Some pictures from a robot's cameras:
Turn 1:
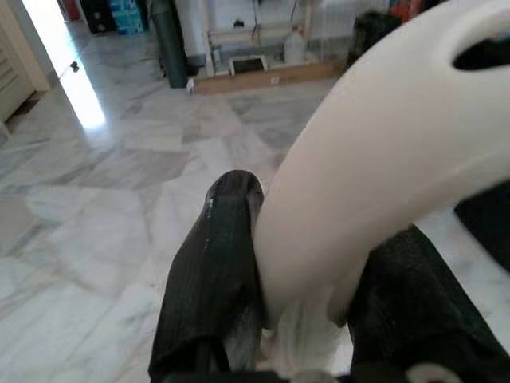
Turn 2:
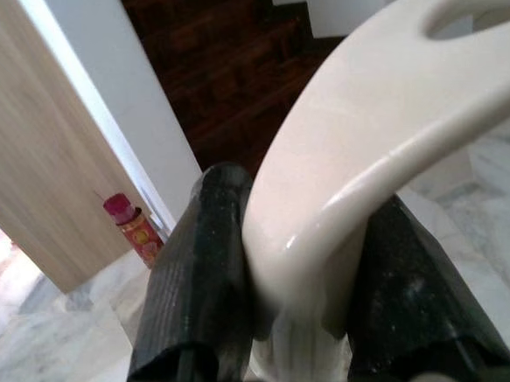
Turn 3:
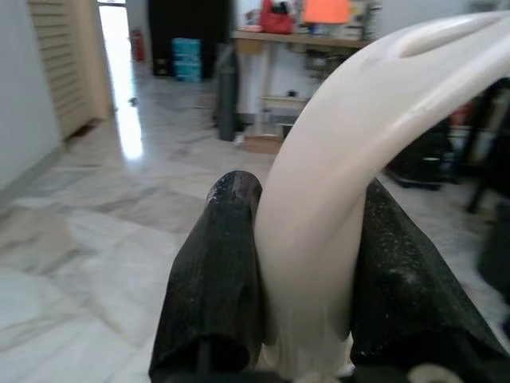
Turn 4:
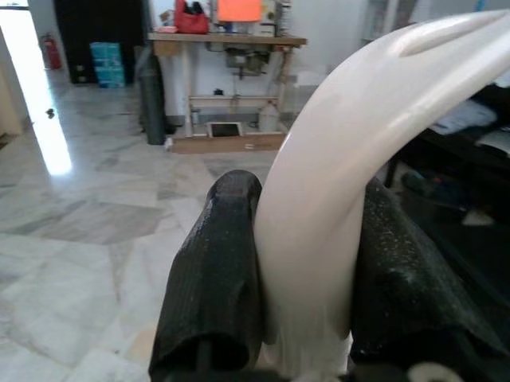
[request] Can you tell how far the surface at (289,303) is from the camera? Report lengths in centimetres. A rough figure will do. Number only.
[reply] 6
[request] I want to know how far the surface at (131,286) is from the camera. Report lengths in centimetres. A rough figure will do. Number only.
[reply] 112
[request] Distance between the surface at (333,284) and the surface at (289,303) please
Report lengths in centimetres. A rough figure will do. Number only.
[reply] 1
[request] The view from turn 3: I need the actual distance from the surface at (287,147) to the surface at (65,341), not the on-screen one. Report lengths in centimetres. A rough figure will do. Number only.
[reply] 109
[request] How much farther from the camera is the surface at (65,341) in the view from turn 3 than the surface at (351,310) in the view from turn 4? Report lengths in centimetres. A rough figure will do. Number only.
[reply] 84
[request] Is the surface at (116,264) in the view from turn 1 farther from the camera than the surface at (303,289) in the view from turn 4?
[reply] Yes.
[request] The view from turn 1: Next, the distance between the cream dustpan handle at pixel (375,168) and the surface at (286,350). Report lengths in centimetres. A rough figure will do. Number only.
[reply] 5
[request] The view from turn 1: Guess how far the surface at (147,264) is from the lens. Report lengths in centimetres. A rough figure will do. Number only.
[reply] 102
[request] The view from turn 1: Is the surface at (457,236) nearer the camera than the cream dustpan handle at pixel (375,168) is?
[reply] No.
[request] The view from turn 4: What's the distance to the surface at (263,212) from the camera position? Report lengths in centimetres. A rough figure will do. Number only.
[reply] 6
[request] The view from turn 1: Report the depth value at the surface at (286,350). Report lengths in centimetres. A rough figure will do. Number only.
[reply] 8
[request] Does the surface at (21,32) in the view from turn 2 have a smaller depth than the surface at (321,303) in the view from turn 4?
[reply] No.
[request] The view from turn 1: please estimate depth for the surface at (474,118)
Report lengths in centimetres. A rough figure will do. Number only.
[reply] 6
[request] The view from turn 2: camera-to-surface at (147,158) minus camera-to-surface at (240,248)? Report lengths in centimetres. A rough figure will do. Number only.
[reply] 89
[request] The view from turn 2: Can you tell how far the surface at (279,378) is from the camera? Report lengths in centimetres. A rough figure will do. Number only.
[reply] 7
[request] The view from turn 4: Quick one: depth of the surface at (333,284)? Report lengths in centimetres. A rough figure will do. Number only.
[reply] 6
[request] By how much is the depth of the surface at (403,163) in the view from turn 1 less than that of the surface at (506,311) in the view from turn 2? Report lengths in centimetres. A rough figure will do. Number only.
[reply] 77
